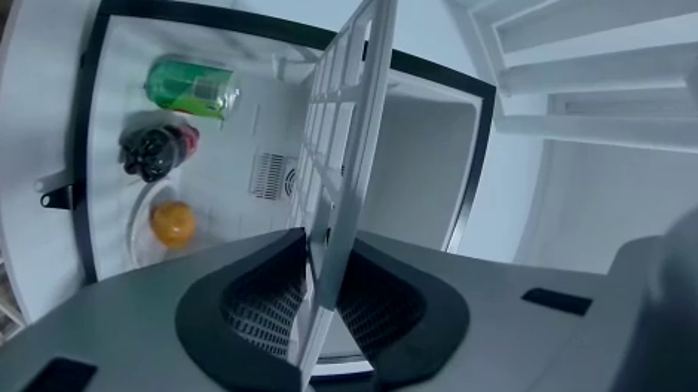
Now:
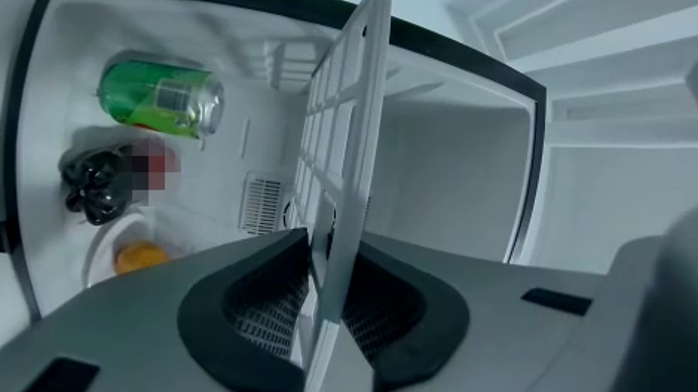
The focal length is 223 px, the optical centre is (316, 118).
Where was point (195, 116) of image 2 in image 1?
[222, 104]
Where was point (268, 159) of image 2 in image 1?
[274, 136]
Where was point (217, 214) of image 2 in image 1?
[232, 182]
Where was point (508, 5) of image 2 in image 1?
out of view
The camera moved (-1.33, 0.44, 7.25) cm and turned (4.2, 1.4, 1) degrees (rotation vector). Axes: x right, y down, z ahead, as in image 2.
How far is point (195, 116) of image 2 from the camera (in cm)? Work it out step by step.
Match in image 1: (222, 104)
Lens distortion: too large to triangulate
Depth ≈ 18.0 cm
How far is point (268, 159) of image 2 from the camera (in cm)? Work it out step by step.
Match in image 1: (274, 136)
Lens distortion: small
Without the rotation = (274, 136) rotated by (-4.2, -1.4, -1) degrees = (268, 154)
Disparity in y = 154 - 159 = -5 px, too small to triangulate
Depth ≈ 32.2 cm
